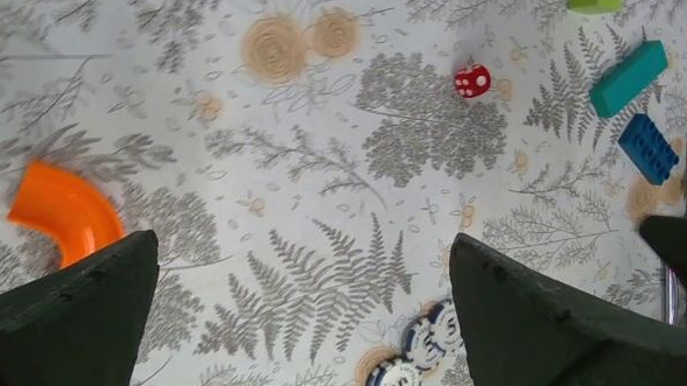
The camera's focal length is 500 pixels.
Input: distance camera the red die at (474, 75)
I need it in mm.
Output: Roughly 338 millimeters.
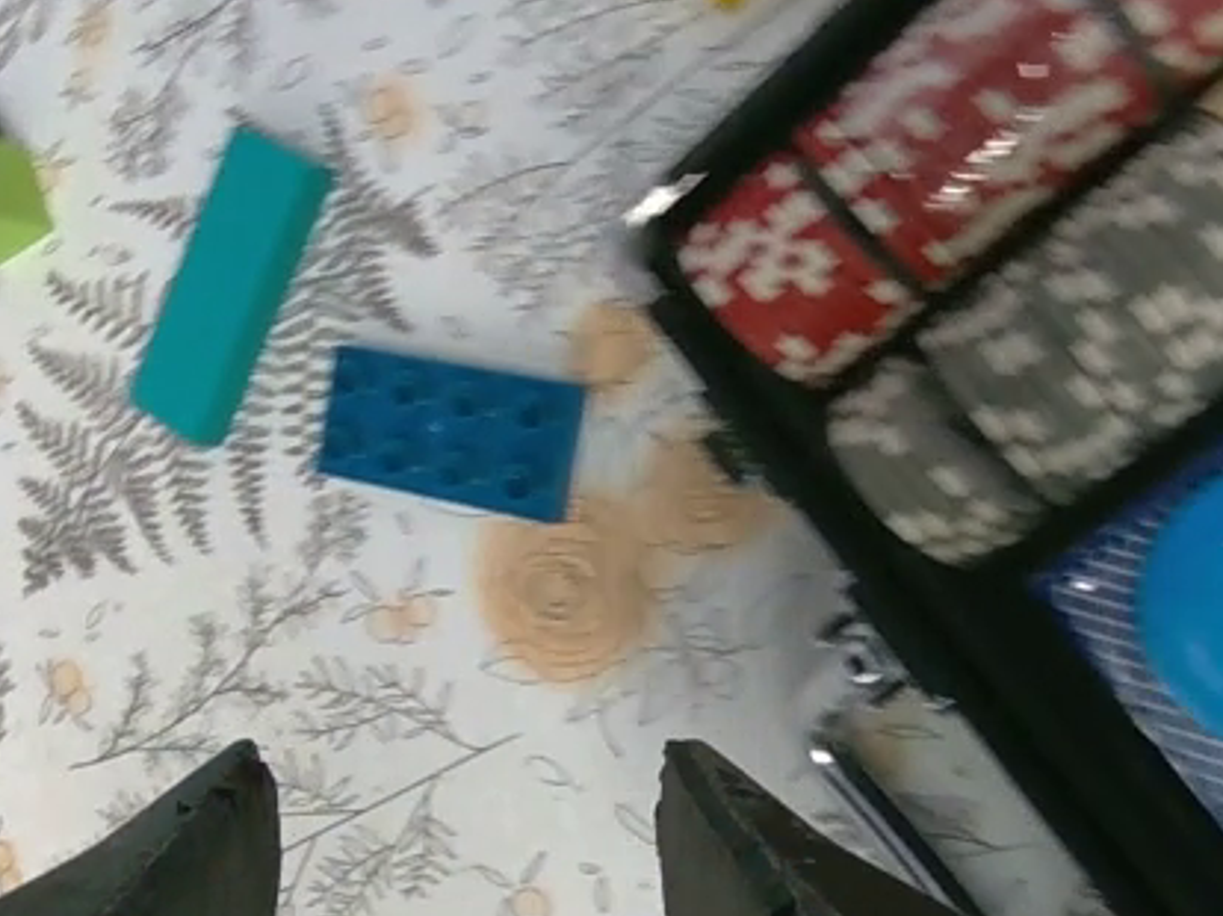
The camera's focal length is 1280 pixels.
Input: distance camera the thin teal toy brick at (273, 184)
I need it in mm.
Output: Roughly 307 millimeters.
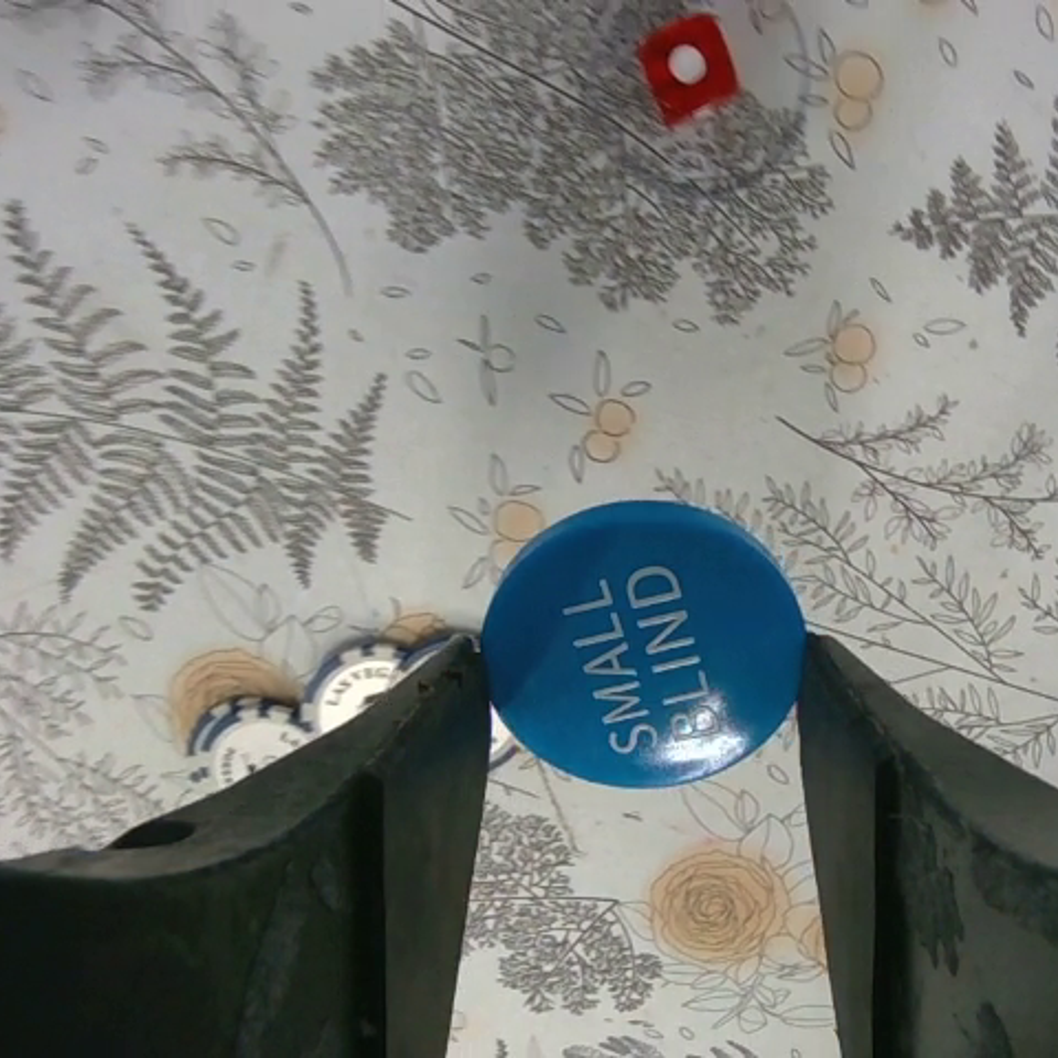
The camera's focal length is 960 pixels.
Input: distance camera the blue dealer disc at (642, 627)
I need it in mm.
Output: Roughly 141 millimeters.
